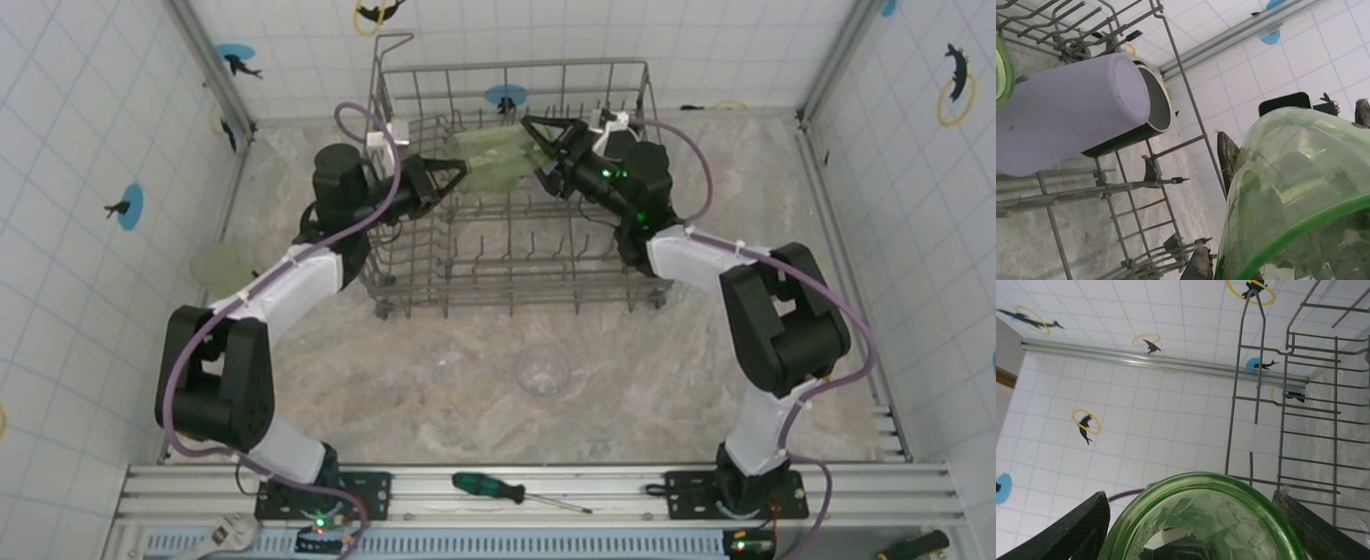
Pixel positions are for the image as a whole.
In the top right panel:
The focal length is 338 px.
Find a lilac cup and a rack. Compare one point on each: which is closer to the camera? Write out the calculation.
Lilac cup: at (1061, 126), depth: about 25.8 cm
Rack: at (1113, 190), depth: about 41.2 cm
Comparison: 25.8 < 41.2
Answer: lilac cup
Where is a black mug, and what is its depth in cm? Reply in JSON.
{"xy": [1156, 108], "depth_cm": 37.7}
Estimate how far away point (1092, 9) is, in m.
0.561
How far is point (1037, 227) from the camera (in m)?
0.345
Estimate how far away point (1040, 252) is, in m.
0.337
